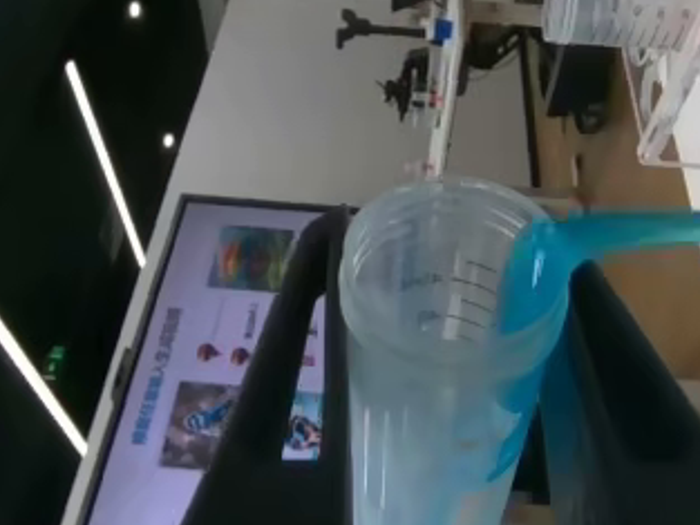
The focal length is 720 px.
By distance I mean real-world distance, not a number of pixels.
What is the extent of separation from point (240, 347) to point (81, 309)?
210.8 cm

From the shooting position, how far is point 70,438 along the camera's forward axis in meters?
4.634

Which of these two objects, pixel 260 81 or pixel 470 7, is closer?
pixel 470 7

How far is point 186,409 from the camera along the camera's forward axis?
2.929m

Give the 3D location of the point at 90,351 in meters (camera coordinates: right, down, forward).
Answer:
(-1.705, 0.591, 4.821)

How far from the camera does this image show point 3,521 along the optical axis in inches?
162.93

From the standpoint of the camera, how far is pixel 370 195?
3.903 meters

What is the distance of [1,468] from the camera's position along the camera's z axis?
415.2 cm

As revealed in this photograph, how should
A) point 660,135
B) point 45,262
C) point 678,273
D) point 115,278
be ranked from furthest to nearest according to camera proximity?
point 115,278 → point 45,262 → point 678,273 → point 660,135

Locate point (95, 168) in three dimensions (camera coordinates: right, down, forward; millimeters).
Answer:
(-1693, -625, 4876)

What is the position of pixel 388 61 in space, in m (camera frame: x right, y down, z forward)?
(0.238, -1.234, 4.438)

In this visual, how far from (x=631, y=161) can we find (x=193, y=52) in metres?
4.200

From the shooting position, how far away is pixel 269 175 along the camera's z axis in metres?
3.978

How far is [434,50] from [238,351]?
148.5 centimetres

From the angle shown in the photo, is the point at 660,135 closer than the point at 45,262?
Yes

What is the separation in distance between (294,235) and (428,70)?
3.282 ft

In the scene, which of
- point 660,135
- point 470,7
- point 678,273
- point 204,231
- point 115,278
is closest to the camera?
point 660,135

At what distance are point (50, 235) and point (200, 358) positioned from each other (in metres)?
1.999

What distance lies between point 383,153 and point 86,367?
2434mm

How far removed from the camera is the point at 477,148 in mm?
4316

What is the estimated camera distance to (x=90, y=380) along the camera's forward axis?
4.813 metres

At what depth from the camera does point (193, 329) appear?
123.34 inches

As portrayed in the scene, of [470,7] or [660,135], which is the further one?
[470,7]
